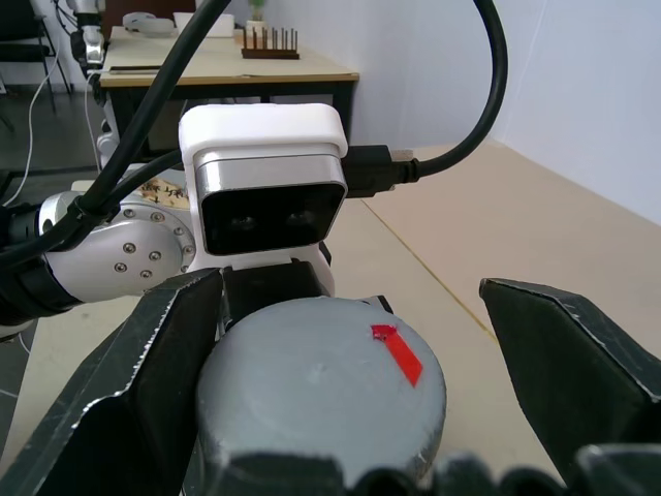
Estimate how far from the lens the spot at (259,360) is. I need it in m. 0.081 meters.
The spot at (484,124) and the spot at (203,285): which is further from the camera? The spot at (484,124).
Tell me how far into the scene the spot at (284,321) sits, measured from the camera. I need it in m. 0.090 meters.
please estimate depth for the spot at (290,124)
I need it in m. 0.114 meters.
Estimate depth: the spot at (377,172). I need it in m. 0.139 meters.
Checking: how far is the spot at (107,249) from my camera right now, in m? 0.196 meters.
